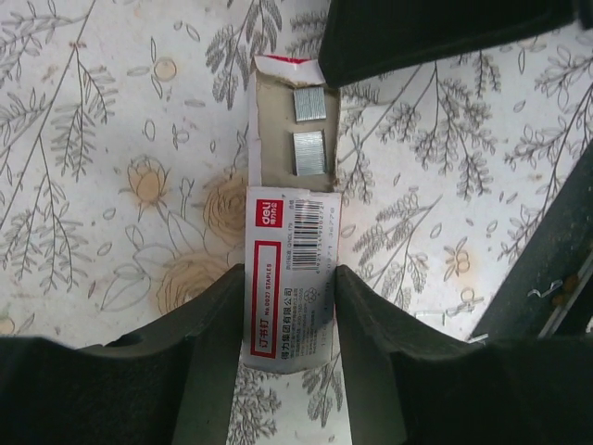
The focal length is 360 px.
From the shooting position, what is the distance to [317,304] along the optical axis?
135mm

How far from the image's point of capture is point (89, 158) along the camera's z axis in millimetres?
152

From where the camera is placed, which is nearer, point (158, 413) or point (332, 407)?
point (158, 413)

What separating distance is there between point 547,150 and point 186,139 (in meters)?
0.150

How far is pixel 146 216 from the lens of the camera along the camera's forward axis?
0.153 meters

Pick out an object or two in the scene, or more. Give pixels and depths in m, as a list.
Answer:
- staple box [295, 232]: 0.130 m

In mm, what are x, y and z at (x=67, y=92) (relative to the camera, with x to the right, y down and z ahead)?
(-97, -57, 150)

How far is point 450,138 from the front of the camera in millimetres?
148

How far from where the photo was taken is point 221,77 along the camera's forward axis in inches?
5.84

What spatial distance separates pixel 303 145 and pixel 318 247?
43 millimetres

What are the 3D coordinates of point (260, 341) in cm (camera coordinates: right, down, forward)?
(-1.4, 4.2, 13.2)

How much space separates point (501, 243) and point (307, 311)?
88 millimetres

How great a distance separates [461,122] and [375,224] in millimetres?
55

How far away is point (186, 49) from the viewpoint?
14.8 centimetres

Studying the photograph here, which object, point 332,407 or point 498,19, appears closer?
point 498,19

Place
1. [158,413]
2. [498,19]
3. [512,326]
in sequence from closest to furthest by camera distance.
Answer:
[158,413] → [498,19] → [512,326]

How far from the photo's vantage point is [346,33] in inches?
4.58

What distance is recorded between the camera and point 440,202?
0.492 ft
